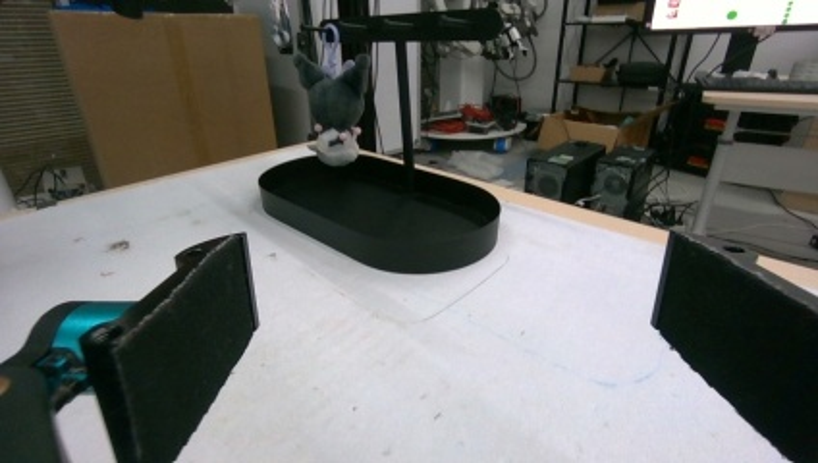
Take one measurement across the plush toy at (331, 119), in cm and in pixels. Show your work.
Real span ≈ 9.9 cm
Edge pixels: (331, 78), (331, 164)
Apparent span = 164 − 78 = 86 px
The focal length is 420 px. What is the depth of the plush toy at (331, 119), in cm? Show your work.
Depth = focal length × real span / apparent span = 420 × 9.9 / 86 = 48.3 cm
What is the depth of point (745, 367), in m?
0.071
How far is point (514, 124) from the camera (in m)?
3.269
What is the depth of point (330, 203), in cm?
48.2
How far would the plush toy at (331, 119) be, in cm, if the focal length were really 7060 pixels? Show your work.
Depth = focal length × real span / apparent span = 7060 × 9.9 / 86 = 812.7 cm
